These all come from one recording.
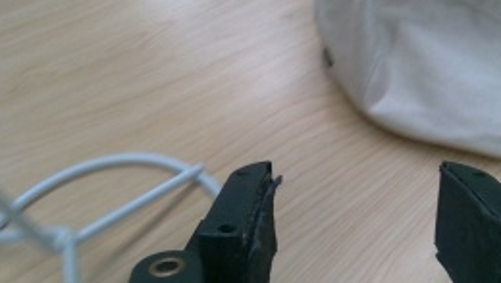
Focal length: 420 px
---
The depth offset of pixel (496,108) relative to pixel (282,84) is -7 cm.
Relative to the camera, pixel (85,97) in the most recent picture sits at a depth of 30 cm.
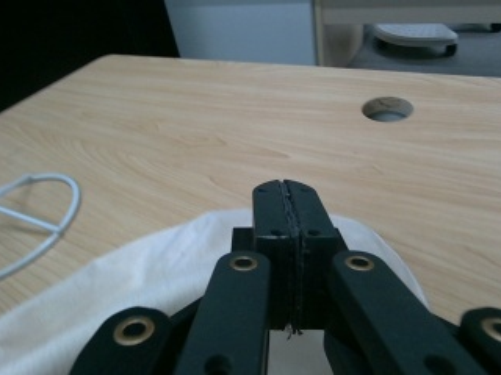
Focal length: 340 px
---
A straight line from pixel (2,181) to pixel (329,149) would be 36 cm long.
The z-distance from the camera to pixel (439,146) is 29 cm.
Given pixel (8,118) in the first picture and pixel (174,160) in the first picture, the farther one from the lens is pixel (8,118) in the first picture.
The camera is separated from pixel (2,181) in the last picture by 38 cm.
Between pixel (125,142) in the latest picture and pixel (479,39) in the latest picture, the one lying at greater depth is pixel (479,39) in the latest picture.
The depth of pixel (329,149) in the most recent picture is 32 cm.
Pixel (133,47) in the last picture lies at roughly 127 cm from the camera.
